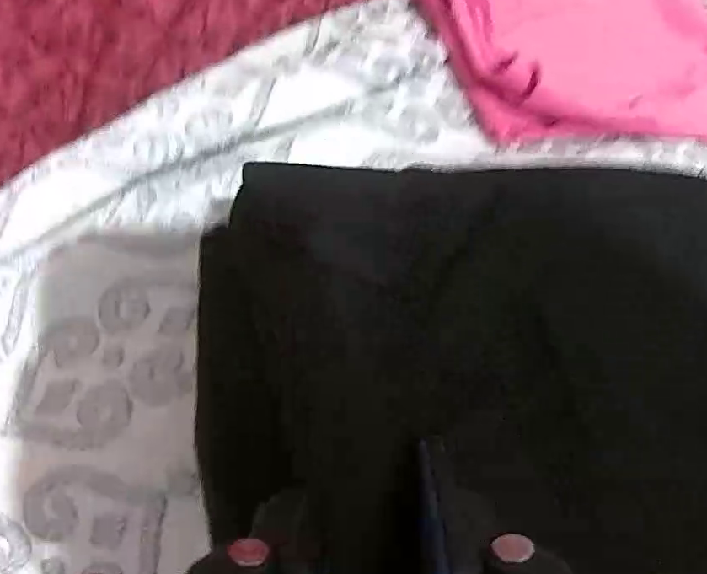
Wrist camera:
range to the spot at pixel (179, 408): 19 cm
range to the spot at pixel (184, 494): 17 cm
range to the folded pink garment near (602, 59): 29 cm
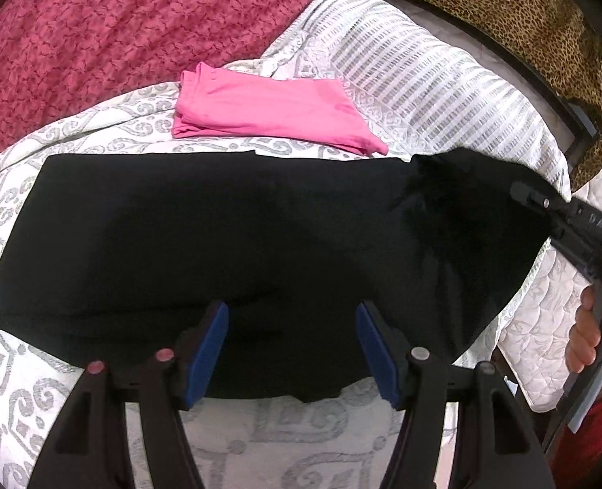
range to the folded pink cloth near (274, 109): 31 cm
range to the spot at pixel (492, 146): 29 cm
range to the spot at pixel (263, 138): 29 cm
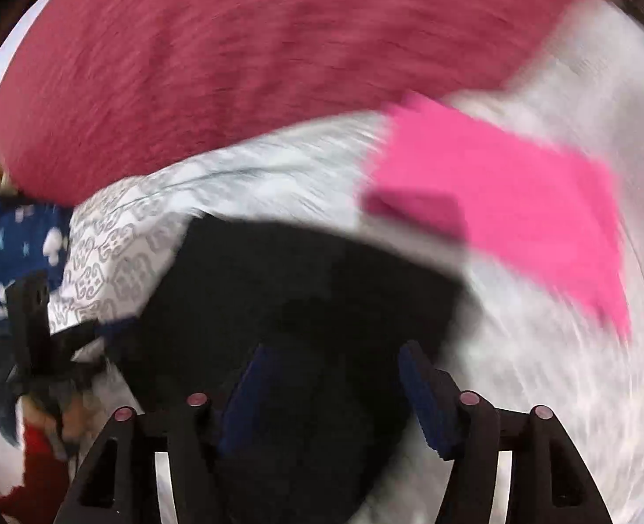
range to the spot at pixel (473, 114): 26 cm
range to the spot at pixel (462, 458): 5 cm
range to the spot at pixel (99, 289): 32 cm
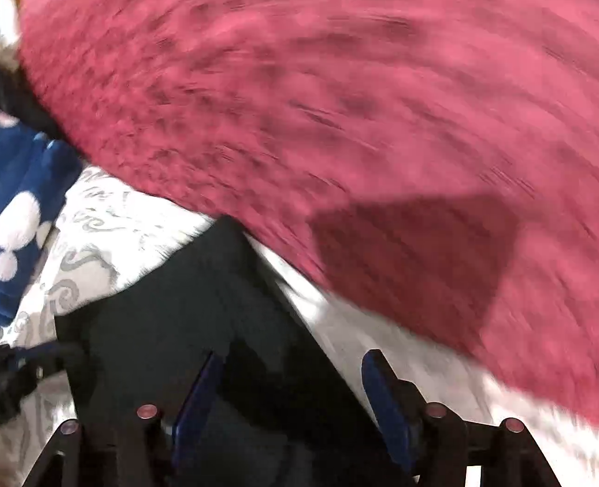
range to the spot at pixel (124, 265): 19 cm
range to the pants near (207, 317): 16 cm
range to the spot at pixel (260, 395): 13 cm
